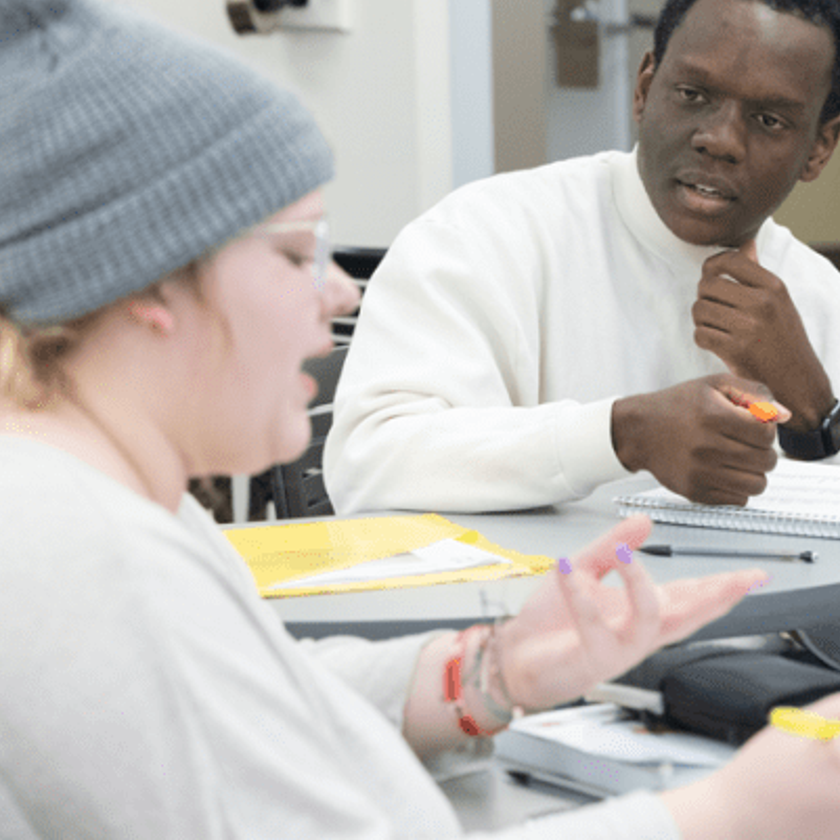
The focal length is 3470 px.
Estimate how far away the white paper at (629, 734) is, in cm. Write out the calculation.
Edge pixels: (501, 735), (734, 752)
Real size ≈ 15.5 cm
Size in pixels = √((734 - 501)² + (752 - 735)²) = 234 px
Depth = focal length × real size / size in pixels = 3470 × 15.5 / 234 = 229.9 cm
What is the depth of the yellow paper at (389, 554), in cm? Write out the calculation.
Edge pixels: (254, 581), (550, 558)
Real size ≈ 22.5 cm
Size in pixels = √((550 - 254)² + (581 - 558)²) = 297 px
Depth = focal length × real size / size in pixels = 3470 × 22.5 / 297 = 262.9 cm
